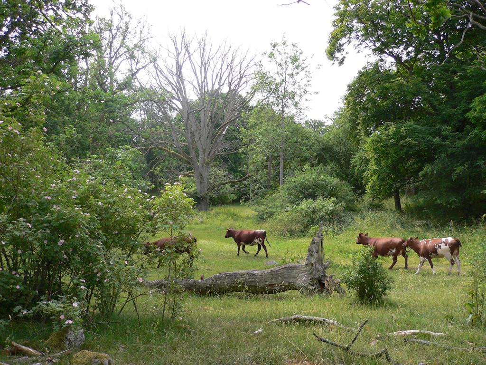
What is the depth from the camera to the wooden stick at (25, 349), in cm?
394.5
